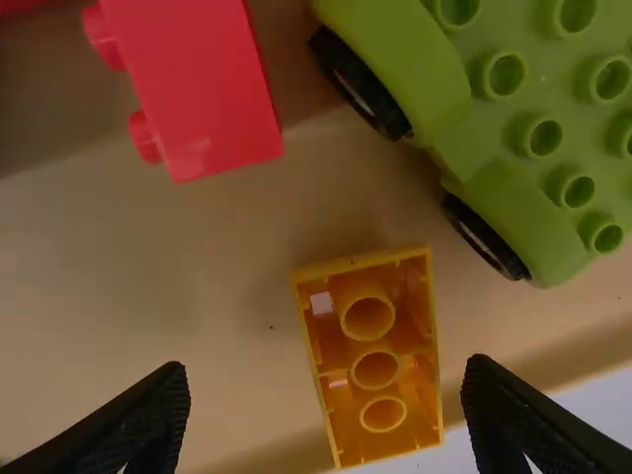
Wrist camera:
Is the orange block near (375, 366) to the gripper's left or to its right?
right
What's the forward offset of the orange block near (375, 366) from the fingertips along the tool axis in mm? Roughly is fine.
8
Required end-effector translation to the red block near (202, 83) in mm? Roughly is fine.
left: 19; up: 68; back: 7
